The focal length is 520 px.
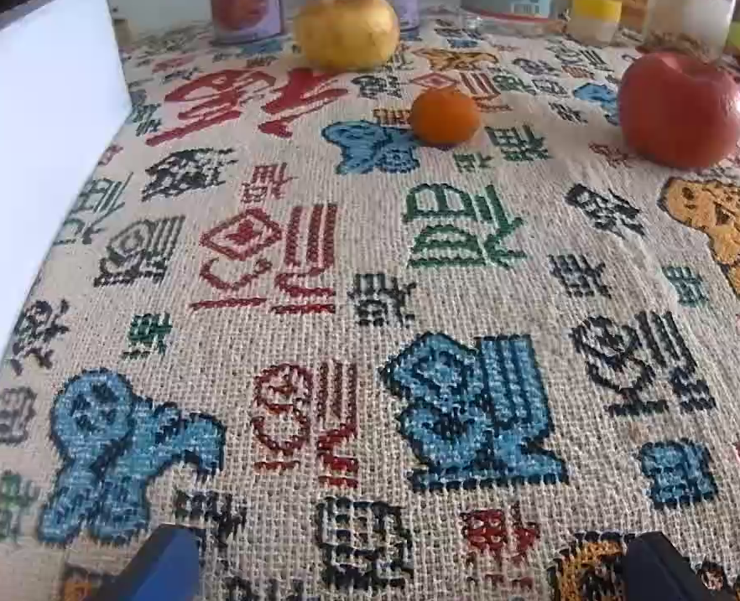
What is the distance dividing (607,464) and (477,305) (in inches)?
2.48

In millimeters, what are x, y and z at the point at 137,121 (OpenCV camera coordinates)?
(-144, -116, 288)

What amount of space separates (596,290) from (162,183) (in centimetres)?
18.9

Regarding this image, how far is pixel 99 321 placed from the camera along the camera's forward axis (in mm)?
160

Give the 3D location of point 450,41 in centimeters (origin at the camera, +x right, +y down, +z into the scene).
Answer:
(5.8, -20.4, 36.5)

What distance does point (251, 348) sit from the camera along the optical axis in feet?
0.485

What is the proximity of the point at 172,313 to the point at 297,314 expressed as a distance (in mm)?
42

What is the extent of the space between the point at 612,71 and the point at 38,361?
39.8 centimetres

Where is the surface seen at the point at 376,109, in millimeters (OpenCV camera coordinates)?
(2, -103, 266)

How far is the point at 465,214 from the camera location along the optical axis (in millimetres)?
193

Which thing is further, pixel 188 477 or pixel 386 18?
pixel 386 18

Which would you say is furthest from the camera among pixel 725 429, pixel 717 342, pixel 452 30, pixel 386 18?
pixel 452 30

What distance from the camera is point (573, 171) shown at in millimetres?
214

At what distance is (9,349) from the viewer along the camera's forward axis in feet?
0.510

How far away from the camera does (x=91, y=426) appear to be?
13.1 cm

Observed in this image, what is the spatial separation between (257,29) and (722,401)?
1.361 feet

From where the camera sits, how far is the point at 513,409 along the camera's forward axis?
0.423 ft

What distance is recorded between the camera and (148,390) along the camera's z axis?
13.9 cm

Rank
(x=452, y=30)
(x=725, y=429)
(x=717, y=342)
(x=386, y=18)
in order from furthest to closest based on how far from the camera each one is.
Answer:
(x=452, y=30), (x=386, y=18), (x=717, y=342), (x=725, y=429)

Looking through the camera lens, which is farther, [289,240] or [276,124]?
[276,124]

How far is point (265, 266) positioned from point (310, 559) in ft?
0.331

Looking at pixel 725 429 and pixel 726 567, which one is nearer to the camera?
pixel 726 567

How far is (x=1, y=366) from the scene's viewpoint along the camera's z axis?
0.491ft
